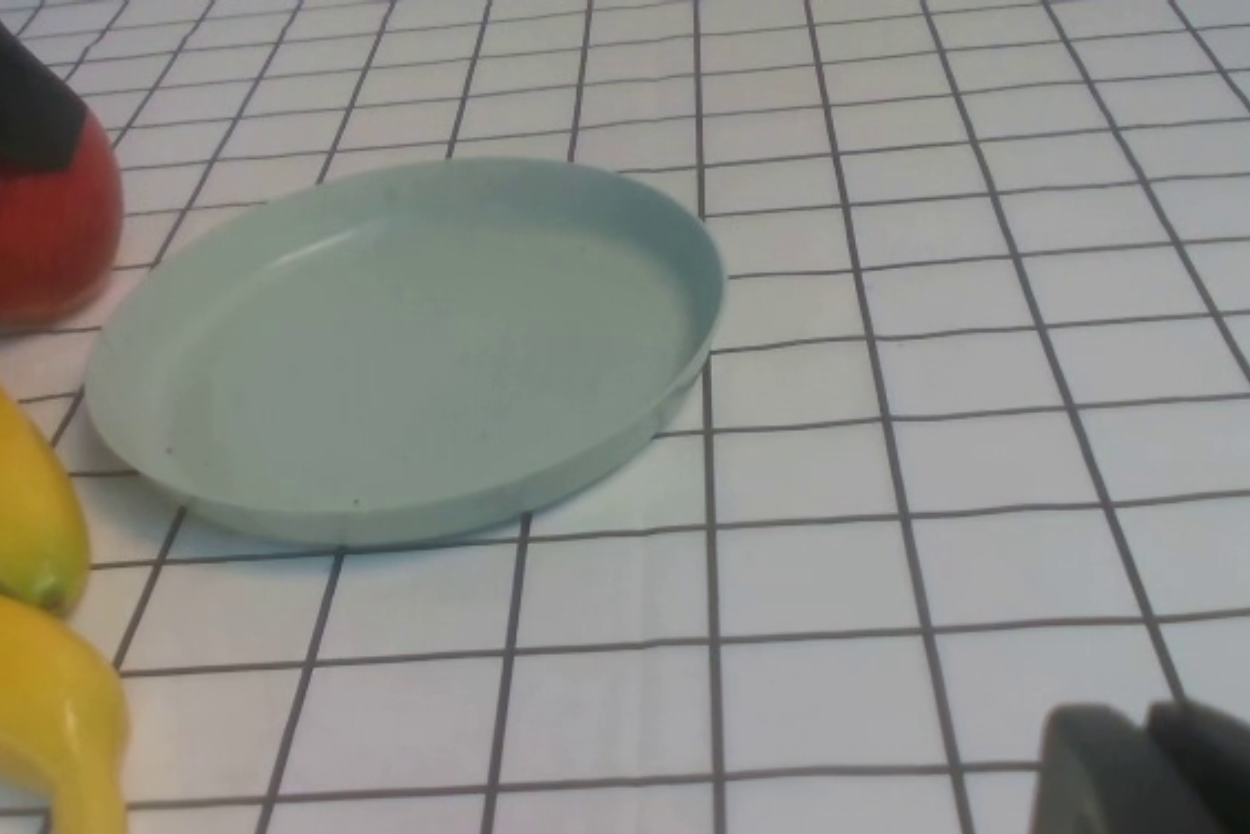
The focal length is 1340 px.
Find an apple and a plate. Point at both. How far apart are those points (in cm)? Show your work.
Apple: at (21, 242), depth: about 38.9 cm
Plate: at (404, 353), depth: about 39.4 cm
Gap across the image: about 11.3 cm
Depth gap = 39.4 - 38.9 = 0.5 cm
Distance = sqrt(gap across the image^2 + depth gap^2) = sqrt(11.3^2 + 0.5^2) = 11.3 cm
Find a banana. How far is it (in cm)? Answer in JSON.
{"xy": [25, 704], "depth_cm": 27.6}
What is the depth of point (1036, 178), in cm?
43.2
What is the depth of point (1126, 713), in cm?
27.3
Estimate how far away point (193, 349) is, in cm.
40.6
